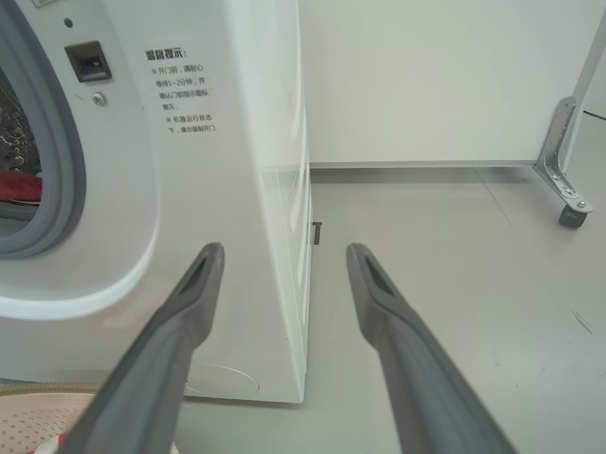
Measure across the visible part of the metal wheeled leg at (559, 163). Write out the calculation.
Physical span ≈ 22.8 cm
Edges: (553, 119), (569, 226)
Apparent span = √((569 − 553)² + (226 − 119)²) = 108 px
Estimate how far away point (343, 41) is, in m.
0.617
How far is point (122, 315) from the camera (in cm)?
30.1
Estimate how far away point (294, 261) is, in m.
0.321
